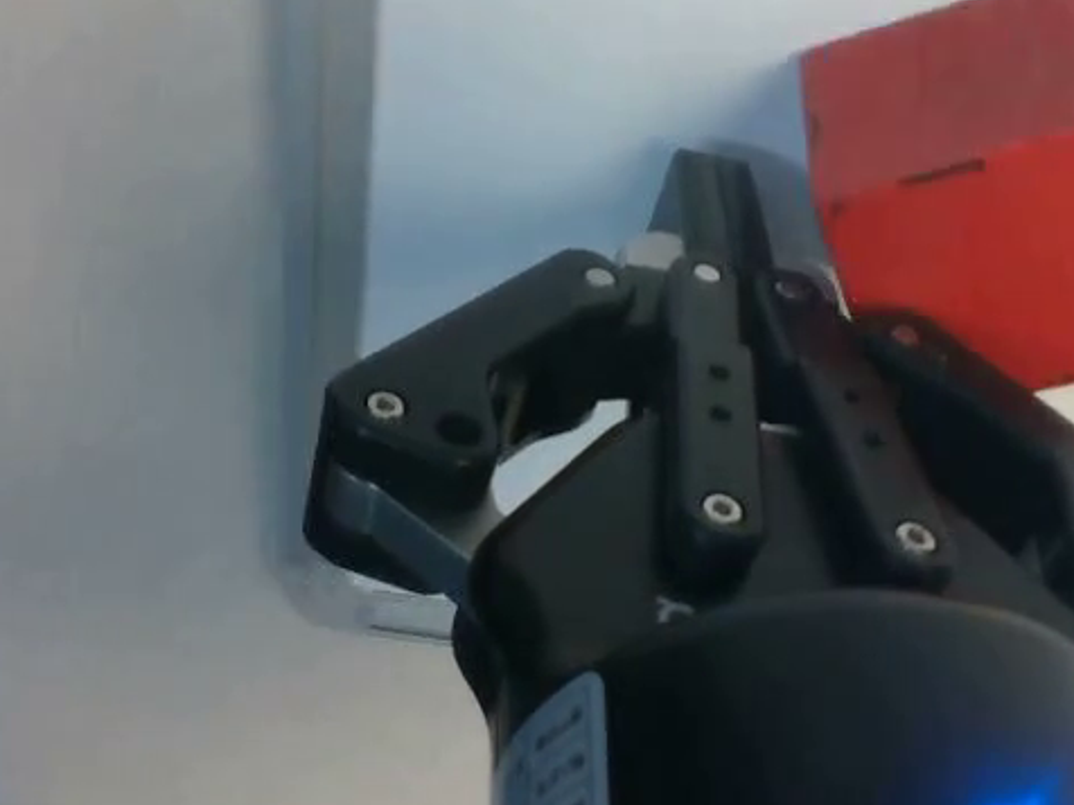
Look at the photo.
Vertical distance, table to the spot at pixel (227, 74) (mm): 0
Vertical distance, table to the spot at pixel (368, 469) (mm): 125
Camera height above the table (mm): 238
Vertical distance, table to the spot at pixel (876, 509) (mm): 131
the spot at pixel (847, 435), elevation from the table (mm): 116
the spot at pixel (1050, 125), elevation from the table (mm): 56
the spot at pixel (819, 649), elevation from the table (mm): 162
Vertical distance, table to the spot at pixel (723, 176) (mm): 23
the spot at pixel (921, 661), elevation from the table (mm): 162
